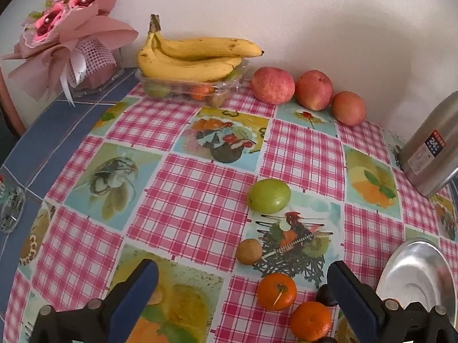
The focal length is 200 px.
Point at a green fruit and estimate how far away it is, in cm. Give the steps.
Pixel: (267, 196)
Edges: (247, 196), (290, 196)
Size in the image = 290 - 247 = 43 px
Actual size ≈ 4.8 cm
Distance from the camera = focal length × actual size / size in the image = 200 × 4.8 / 43 = 22.3 cm
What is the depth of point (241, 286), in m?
0.192
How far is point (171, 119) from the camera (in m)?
0.290
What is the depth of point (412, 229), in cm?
24.8
